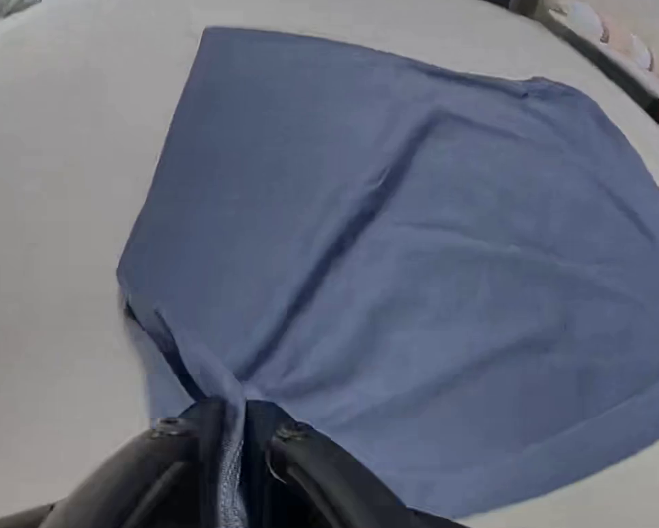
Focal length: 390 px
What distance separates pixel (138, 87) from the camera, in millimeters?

Roughly 277 mm.

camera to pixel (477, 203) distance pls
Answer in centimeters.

26.3 cm, roughly.

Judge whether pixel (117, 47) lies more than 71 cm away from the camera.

no

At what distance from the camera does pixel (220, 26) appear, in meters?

Pixel (220, 26) sits about 0.389 m away.

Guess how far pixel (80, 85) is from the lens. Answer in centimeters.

Looks like 26.4 cm.

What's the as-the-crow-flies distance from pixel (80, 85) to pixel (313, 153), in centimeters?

It's about 21.8 cm.

